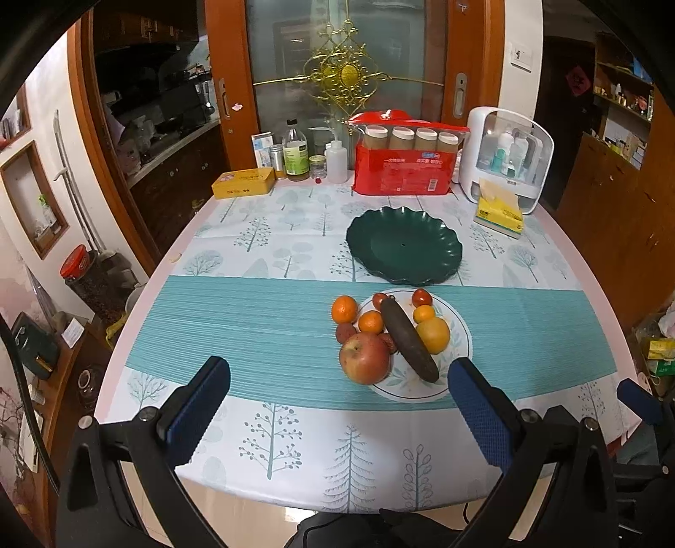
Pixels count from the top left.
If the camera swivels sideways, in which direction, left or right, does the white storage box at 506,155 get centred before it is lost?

right

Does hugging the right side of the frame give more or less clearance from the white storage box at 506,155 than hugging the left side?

less

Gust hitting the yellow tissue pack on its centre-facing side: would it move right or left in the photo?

right

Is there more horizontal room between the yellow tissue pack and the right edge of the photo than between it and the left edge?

no

